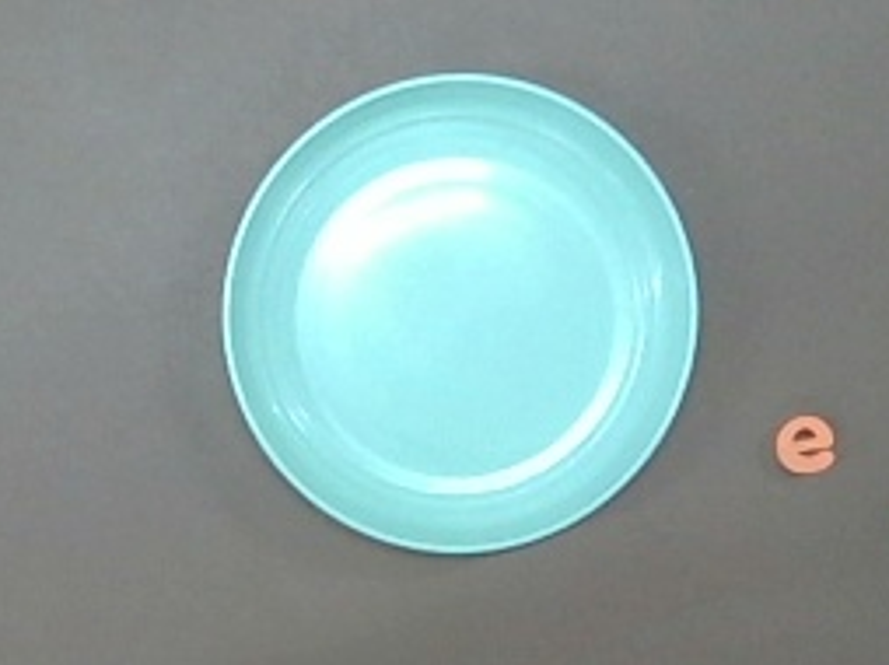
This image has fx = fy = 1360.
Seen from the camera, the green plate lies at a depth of 58.1 cm.
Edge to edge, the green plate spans 19.7 cm.
